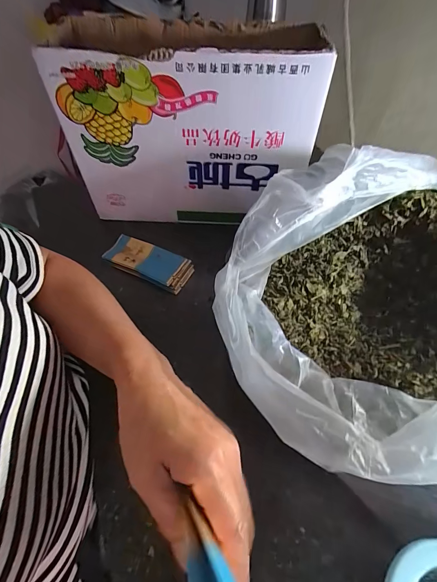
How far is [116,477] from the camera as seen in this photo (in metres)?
0.325

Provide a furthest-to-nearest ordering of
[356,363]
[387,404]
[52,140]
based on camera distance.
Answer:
[52,140] → [356,363] → [387,404]

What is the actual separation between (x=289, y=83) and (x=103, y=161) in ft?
0.917

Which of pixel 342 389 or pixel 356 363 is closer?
pixel 342 389

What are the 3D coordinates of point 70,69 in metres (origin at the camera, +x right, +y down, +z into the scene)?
(-0.174, -0.261, 0.367)

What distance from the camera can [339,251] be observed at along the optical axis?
0.377m

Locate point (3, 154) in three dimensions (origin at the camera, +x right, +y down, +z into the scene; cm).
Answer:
(-83.0, -52.6, 120.0)

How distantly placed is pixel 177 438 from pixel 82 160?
43.9 cm

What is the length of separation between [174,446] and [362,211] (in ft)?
1.046

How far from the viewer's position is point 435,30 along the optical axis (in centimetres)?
33.9

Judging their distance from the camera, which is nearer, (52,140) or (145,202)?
(145,202)

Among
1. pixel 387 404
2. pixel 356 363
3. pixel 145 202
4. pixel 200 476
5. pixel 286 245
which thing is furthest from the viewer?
pixel 145 202

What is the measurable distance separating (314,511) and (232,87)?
0.496 metres

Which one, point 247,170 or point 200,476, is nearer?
point 200,476

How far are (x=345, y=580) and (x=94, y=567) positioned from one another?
0.827ft

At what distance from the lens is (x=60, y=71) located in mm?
372

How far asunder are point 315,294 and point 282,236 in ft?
0.252

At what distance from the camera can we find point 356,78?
0.490 meters

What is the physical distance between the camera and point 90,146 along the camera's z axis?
17.75 inches

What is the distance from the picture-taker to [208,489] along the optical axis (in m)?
0.183

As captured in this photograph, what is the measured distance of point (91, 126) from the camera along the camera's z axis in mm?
427

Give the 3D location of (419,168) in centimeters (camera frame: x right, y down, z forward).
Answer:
(23.0, -14.0, 35.6)

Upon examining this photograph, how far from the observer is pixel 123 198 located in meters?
0.524
